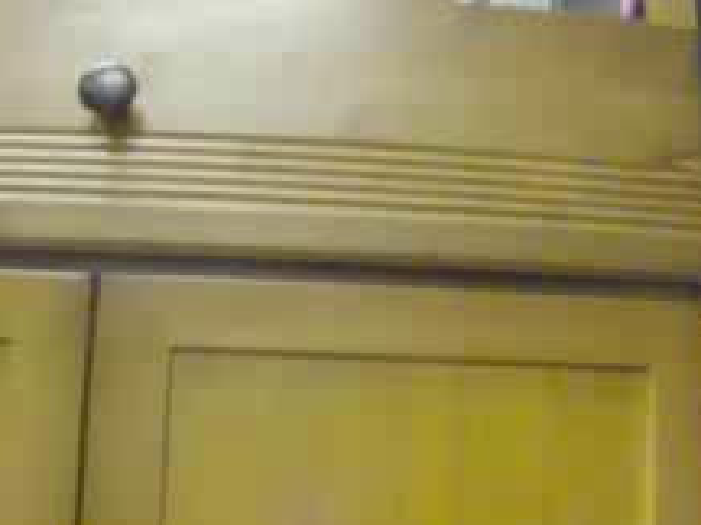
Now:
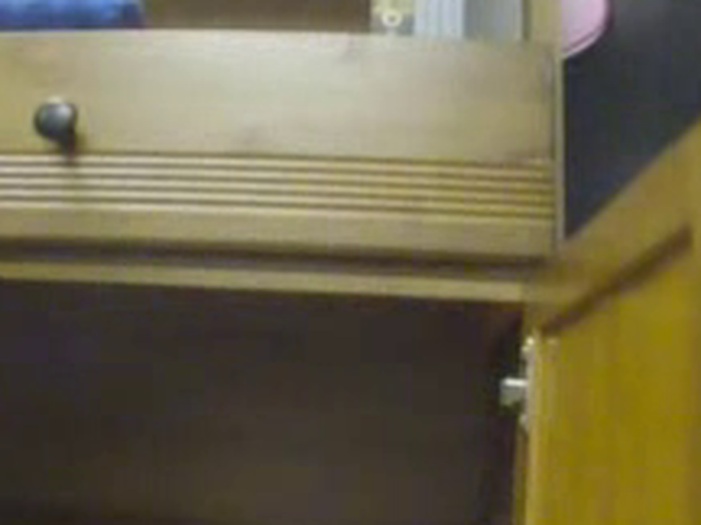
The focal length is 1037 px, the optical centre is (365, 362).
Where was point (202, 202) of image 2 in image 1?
[284, 195]
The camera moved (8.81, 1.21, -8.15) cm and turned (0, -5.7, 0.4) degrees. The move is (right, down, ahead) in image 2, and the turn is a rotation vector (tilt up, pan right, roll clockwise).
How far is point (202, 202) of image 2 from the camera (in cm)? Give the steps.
Match in image 1: (284, 195)
Lens distortion: too large to triangulate
Depth by eye ≈ 50.0 cm
